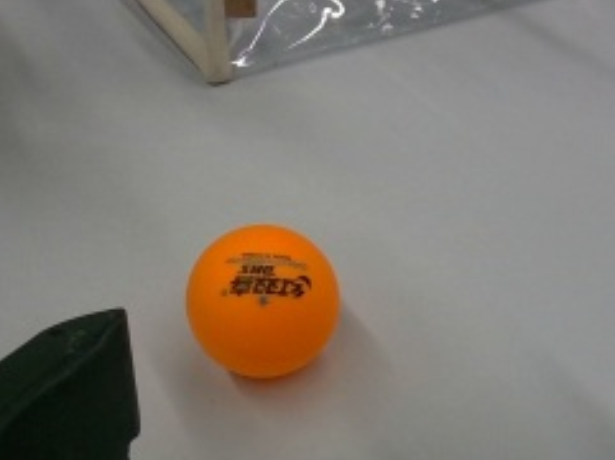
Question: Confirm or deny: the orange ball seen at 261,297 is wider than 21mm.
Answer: Yes

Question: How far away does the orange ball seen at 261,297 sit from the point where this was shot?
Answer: 12.7cm

